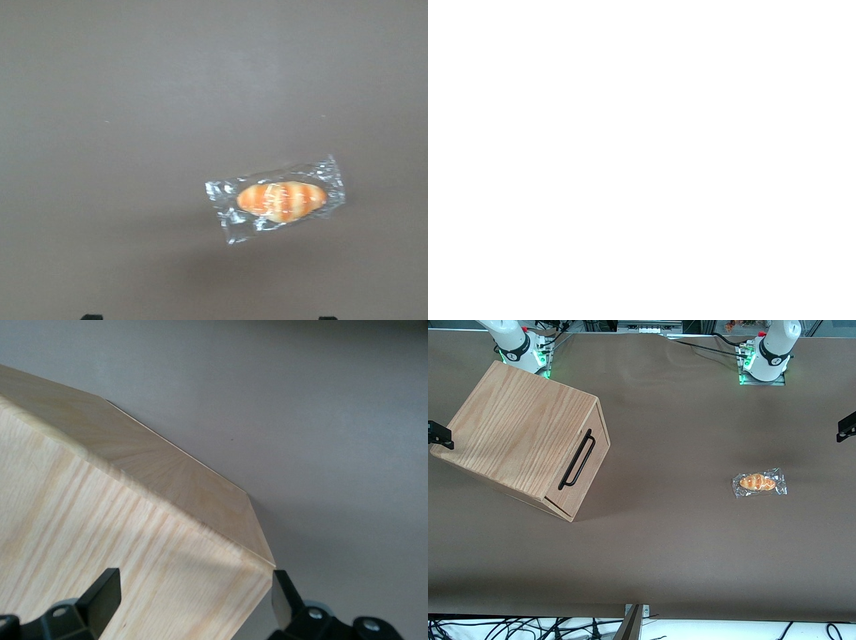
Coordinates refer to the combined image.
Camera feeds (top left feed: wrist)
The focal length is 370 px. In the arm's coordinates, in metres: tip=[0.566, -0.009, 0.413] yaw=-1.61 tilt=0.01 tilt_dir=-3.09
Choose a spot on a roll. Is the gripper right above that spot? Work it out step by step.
Roll: at (280, 199)
Spot straight below the gripper: (225, 174)
Error right in the picture ~ 0.083 m
Error up in the picture ~ -0.037 m
Picture right, in the arm's axes = (cos(yaw), sin(yaw)) = (cos(-1.61), sin(-1.61)) = (-0.039, -0.999)
Picture up, in the arm's axes = (-sin(yaw), cos(yaw)) = (0.999, -0.039)
Move = error right * picture right + error up * picture up = 0.083 * (-0.039, -0.999) + (-0.037) * (0.999, -0.039) = (-0.040, -0.081) m
New position = tip + move = (0.566, -0.009) + (-0.040, -0.081) = (0.526, -0.090) m
Length of the move = sqrt((-0.040)**2 + (-0.081)**2) = 0.090 m
Lined up (within 0.02 m)? 0.090 >= 0.02, so no
